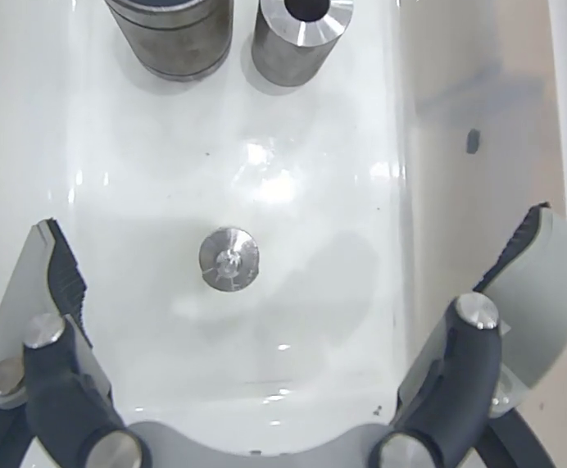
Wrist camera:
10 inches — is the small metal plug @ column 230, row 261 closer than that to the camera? Yes.
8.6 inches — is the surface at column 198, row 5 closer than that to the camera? Yes.
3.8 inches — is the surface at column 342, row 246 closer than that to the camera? No.
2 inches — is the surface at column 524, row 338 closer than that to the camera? No.
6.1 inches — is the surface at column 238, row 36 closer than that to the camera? No.
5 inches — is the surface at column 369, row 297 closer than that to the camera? No.
